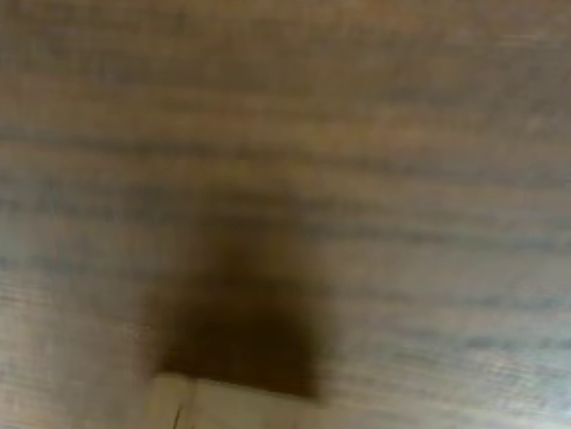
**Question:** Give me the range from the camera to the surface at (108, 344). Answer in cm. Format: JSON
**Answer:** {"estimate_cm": 10.5}

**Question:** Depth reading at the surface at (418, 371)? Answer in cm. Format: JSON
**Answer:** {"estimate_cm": 10.7}

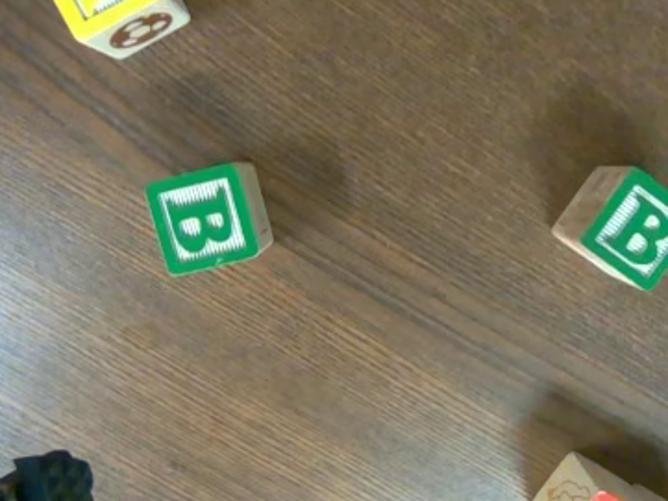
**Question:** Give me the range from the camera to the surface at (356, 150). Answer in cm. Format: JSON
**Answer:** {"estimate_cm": 21.7}

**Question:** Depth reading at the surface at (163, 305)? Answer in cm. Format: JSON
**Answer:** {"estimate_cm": 22.9}

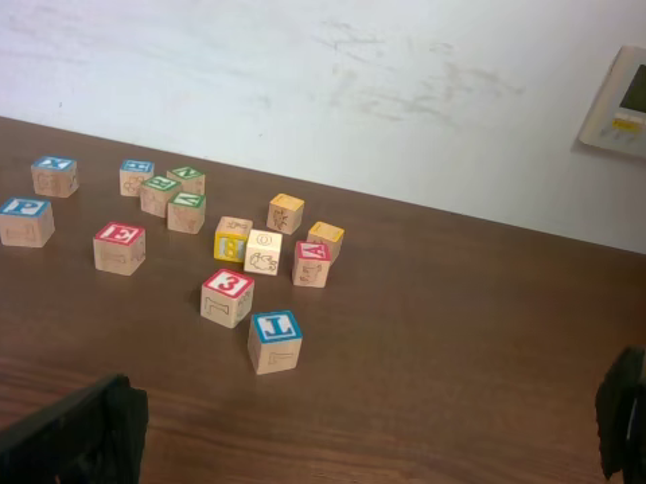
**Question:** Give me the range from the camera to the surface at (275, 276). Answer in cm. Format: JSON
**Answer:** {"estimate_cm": 41.7}

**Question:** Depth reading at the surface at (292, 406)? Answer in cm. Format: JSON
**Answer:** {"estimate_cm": 29.5}

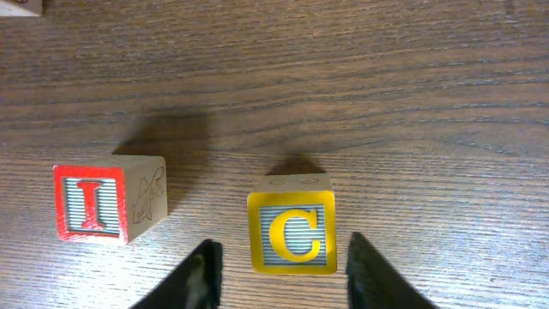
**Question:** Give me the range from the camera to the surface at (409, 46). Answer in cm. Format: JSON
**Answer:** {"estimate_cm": 11.0}

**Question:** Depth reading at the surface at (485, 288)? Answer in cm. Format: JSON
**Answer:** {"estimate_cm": 11.7}

